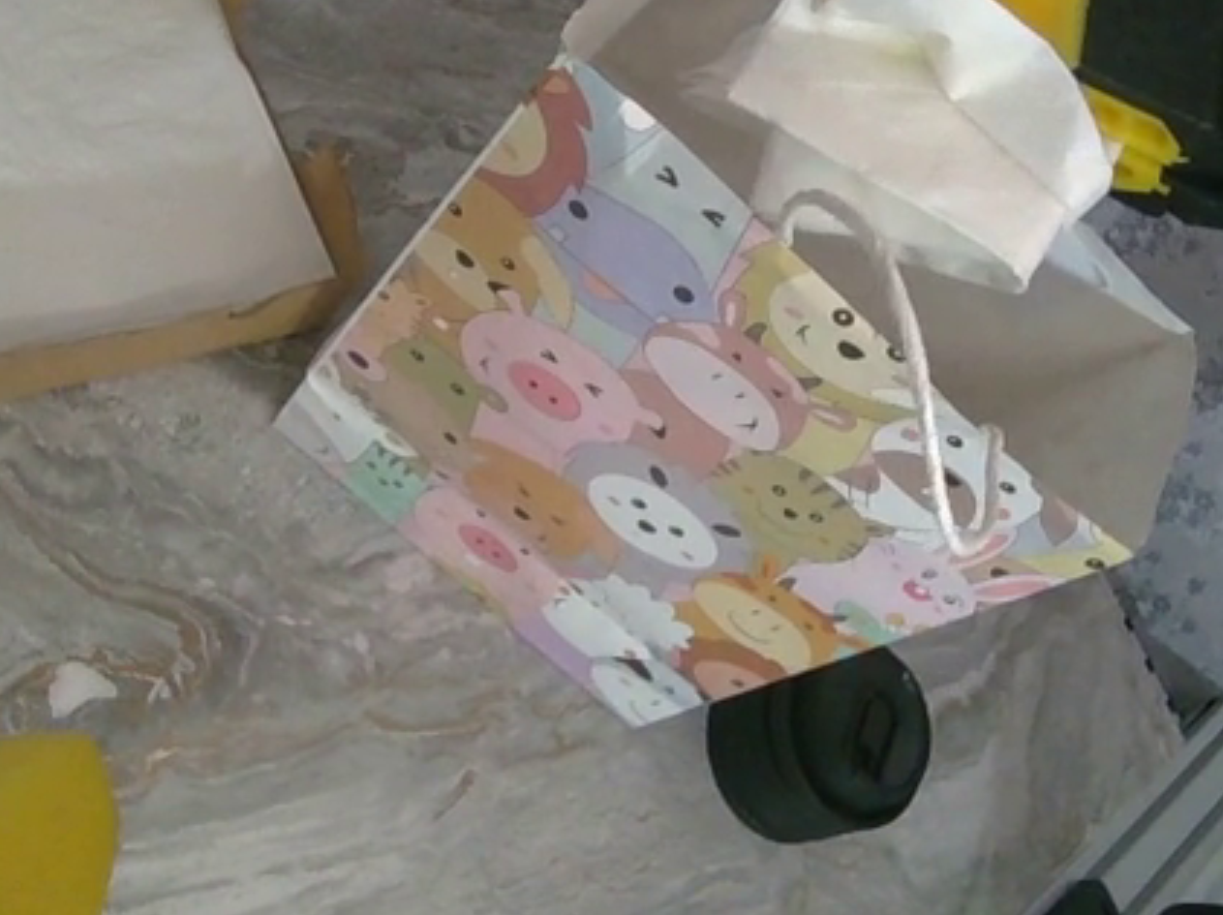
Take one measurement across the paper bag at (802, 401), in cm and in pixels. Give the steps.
True size ≈ 20.4 cm
Edge pixels: (494, 140), (1030, 594)
Apparent size = √((1030 - 494)² + (594 - 140)²) = 702 px
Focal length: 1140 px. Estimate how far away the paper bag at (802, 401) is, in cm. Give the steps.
Distance from the camera = focal length × true size / apparent size = 1140 × 20.4 / 702 = 33.1 cm
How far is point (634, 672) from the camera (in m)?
0.48
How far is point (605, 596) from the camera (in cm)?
44.5
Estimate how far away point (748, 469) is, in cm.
35.2
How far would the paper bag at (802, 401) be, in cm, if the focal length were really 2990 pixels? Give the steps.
Distance from the camera = focal length × true size / apparent size = 2990 × 20.4 / 702 = 86.9 cm
